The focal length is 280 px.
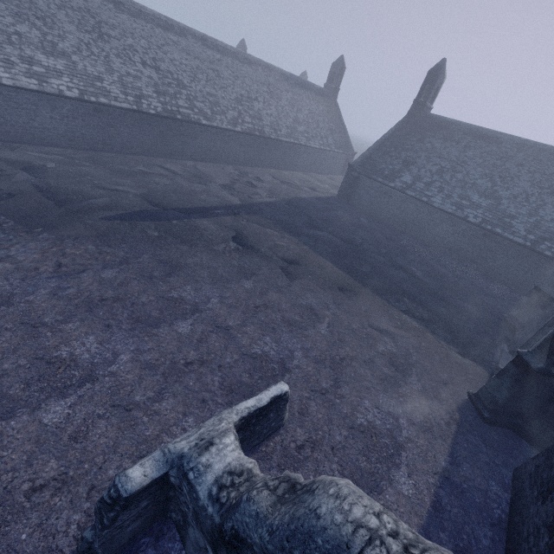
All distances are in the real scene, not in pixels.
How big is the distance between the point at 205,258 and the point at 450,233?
19.4m

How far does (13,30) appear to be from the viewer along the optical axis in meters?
15.1

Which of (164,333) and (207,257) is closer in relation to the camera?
(164,333)

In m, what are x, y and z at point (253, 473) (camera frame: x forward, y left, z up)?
(3.74, 0.32, -2.65)

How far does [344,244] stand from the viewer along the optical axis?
17281 mm

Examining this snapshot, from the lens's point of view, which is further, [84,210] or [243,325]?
[84,210]

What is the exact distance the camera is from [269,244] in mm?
14234

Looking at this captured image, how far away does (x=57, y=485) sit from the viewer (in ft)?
14.9

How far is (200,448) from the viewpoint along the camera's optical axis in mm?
3789

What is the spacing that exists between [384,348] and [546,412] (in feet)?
14.7

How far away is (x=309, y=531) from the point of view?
2.24 metres

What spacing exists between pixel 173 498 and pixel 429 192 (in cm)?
2500

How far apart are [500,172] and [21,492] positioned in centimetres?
2952

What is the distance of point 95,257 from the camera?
31.2 feet

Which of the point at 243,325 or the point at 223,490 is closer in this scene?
the point at 223,490

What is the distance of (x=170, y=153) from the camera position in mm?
22188

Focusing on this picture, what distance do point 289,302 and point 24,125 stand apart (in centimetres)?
1857

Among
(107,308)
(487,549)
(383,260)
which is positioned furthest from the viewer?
(383,260)

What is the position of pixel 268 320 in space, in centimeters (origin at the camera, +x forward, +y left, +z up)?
(937, 28, -148)

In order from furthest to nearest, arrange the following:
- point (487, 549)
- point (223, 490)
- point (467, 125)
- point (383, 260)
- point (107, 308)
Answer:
1. point (467, 125)
2. point (383, 260)
3. point (107, 308)
4. point (487, 549)
5. point (223, 490)

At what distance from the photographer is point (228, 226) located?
1466cm

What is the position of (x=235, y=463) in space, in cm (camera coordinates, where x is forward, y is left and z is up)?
(376, 56, -253)

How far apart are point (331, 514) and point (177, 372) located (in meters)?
5.42
